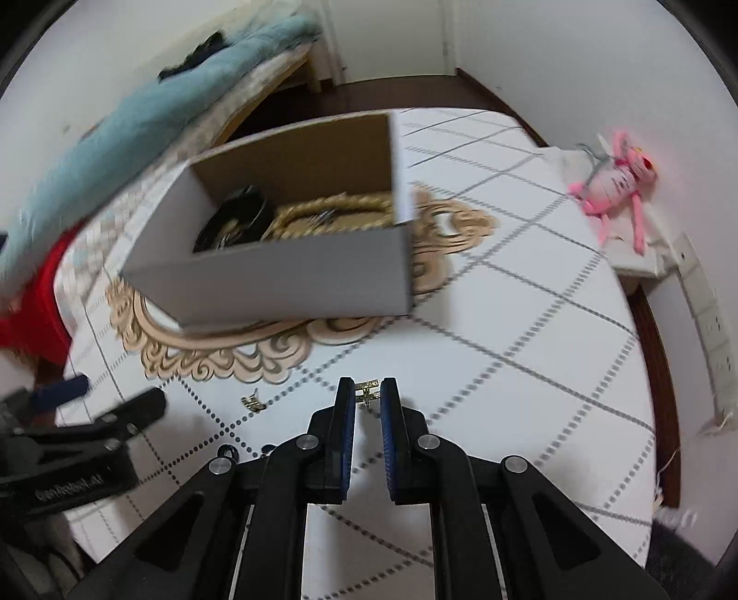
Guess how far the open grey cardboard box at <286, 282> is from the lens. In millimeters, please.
137mm
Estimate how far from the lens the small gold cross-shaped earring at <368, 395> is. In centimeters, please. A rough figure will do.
14cm
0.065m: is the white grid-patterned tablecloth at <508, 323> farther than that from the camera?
Yes
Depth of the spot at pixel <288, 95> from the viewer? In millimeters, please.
1678mm
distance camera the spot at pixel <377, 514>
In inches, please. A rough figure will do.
4in
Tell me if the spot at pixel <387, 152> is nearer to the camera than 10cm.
No
